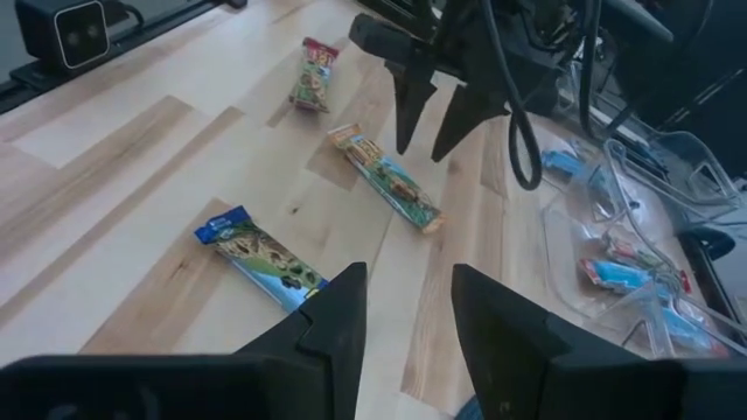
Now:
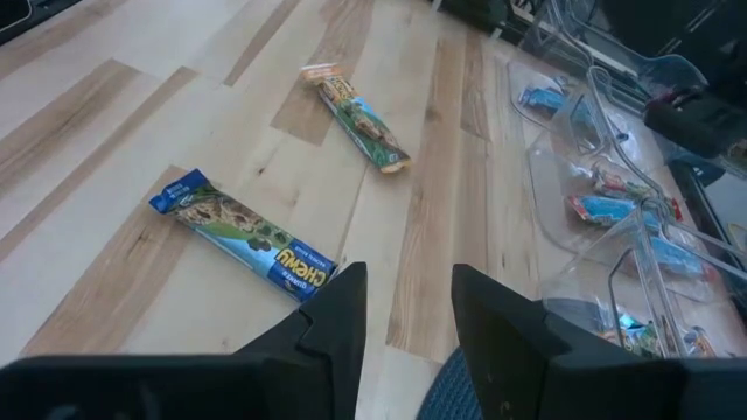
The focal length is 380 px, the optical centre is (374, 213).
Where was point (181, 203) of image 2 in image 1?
[222, 236]
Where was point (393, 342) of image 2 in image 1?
[408, 389]
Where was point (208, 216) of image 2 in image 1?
[246, 251]
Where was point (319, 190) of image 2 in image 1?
[346, 234]
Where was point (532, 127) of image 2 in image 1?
[548, 188]
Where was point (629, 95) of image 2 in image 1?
[641, 165]
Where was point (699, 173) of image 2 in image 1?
[708, 247]
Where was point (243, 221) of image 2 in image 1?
[278, 258]
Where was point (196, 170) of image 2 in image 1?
[240, 207]
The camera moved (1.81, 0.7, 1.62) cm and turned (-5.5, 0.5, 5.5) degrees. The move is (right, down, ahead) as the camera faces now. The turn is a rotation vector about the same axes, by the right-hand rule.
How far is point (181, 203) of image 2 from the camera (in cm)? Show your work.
Match in image 1: (222, 236)
Lens distortion: small
With the camera's turn undone = (222, 236) rotated by (5.5, -0.5, -5.5) degrees = (220, 214)
Shift in x = 220 - 181 = 39 px
Pixels from centre = 220 - 374 = -154 px
Depth = (focal length · move right - pixels from centre · move ahead) / shift = (380 · 1.81 - (-154) · 1.62) / 39 = (687.8 - (-249.48)) / 39 = 937.28 / 39 = 24.0 cm
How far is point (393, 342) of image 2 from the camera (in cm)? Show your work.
Match in image 1: (408, 389)
Lens distortion: small
With the camera's turn undone = (408, 389) rotated by (5.5, -0.5, -5.5) degrees = (418, 343)
Shift in x = 418 - 393 = 25 px
Pixels from centre = 418 - 374 = 44 px
Depth = (focal length · move right - pixels from centre · move ahead) / shift = (380 · 1.81 - 44 · 1.62) / 25 = (687.8 - 71.28) / 25 = 616.52 / 25 = 24.7 cm
